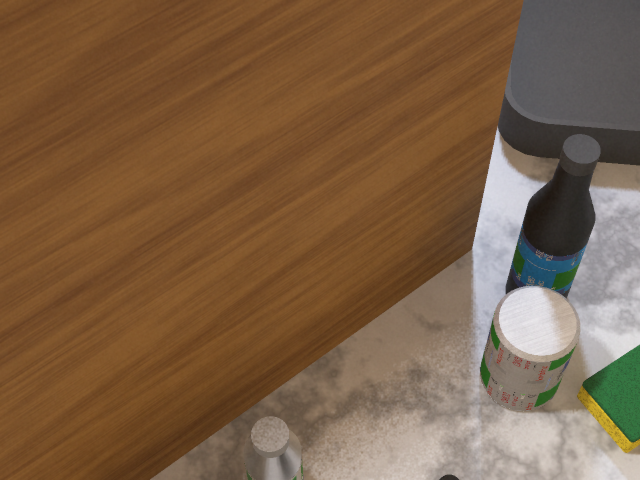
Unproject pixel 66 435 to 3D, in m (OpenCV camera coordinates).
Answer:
(-0.189, 0.146, 0.793)

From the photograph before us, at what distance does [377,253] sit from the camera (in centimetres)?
93.2

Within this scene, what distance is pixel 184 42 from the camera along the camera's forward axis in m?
0.57

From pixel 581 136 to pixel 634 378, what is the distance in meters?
0.24

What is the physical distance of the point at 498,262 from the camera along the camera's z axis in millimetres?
1069

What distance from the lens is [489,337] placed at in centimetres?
93.8

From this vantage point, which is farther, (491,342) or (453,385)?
(453,385)

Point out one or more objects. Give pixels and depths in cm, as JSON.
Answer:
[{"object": "bottle", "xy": [273, 452], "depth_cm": 83.5}]

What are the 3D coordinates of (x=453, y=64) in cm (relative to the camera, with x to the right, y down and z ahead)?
(9.9, -13.0, 78.6)

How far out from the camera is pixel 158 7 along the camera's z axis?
0.54 m

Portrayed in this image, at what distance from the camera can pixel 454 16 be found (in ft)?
2.42

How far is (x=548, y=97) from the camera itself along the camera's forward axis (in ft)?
3.88

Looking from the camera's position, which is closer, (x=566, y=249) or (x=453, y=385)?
(x=566, y=249)

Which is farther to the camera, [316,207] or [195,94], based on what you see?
[316,207]

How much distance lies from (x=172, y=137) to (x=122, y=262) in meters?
0.10

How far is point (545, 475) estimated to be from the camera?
94.9 cm

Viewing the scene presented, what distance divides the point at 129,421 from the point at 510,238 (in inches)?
17.53

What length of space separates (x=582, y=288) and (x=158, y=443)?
0.44 meters
